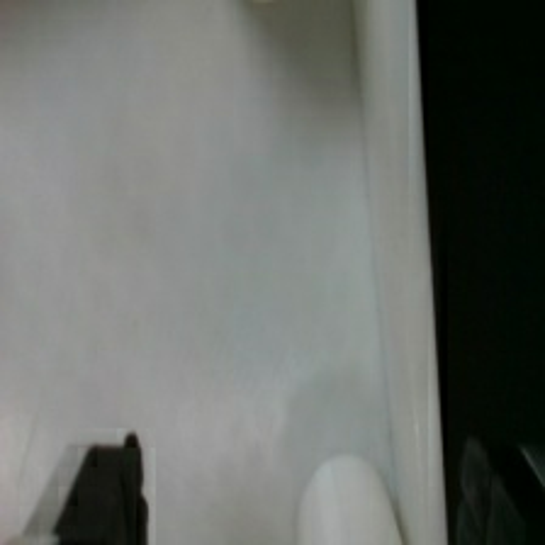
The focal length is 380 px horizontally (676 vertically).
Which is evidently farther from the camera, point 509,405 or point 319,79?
point 509,405

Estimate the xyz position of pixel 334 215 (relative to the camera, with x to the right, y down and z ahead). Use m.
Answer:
(0.017, -0.009, 0.115)

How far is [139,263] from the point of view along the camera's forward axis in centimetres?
11.2

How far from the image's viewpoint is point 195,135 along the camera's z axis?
108mm

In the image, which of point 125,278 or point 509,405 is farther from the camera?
point 509,405

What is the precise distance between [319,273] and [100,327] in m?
0.066

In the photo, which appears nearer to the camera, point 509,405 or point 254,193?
point 254,193

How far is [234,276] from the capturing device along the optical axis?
11.5 centimetres

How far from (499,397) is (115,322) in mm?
127

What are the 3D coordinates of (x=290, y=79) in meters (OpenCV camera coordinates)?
(0.004, -0.030, 0.107)

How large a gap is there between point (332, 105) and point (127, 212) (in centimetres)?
6.1

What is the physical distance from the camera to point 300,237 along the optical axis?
115 millimetres

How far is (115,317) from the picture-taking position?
0.114 meters

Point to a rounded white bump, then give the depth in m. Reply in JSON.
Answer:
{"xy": [341, 502], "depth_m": 0.116}

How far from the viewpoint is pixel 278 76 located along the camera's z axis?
107 millimetres

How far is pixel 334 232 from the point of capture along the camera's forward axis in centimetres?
11.6

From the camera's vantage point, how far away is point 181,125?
0.351 feet

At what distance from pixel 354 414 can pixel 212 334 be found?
4.8 centimetres
